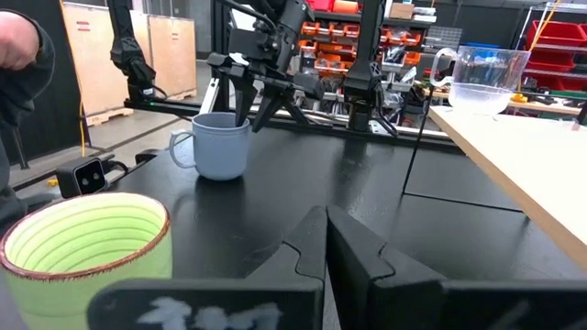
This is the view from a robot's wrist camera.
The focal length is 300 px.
- Explaining to a person looking back at the camera: is the grey-blue mug located at (221, 138) on their left or right relative to the green mug located at (93, 242)?
A. left
B. right
- A
- Which edge should a side-to-side scan start from, right or left, if the grey-blue mug located at (221, 138) is meant to come ahead of the green mug located at (93, 242)?
A. left
B. right
- B
- Is the sign of range_to(the green mug located at (93, 242)) minus range_to(the grey-blue mug located at (221, 138)) negative or positive?
A. negative
B. positive
- A
- If the green mug located at (93, 242) and the grey-blue mug located at (221, 138) swapped places, would the green mug located at (93, 242) look bigger to the camera afterward?
A. yes
B. no
- B
